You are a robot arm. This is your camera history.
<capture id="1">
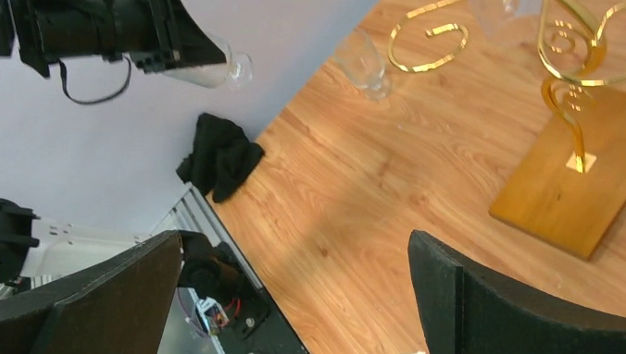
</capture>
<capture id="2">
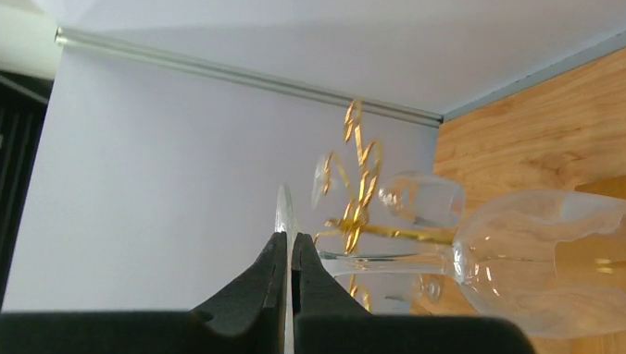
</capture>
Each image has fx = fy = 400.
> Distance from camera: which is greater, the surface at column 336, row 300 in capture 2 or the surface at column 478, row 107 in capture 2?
The surface at column 478, row 107 in capture 2.
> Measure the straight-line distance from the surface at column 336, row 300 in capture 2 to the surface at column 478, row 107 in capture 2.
0.870 metres.
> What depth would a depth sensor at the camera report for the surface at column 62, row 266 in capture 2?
0.903 metres.
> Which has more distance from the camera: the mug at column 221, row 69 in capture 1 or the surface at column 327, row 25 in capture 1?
The surface at column 327, row 25 in capture 1.
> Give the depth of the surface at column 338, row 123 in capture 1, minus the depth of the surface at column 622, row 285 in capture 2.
0.551 metres.
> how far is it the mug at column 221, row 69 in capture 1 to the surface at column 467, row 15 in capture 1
0.468 metres.
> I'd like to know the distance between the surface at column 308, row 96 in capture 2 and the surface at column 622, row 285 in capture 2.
0.854 metres.
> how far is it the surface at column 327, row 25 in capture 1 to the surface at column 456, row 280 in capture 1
0.887 metres.
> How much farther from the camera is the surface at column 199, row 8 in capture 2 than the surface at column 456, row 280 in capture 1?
0.596 metres.
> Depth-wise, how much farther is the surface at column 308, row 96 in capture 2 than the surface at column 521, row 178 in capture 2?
0.357 metres.
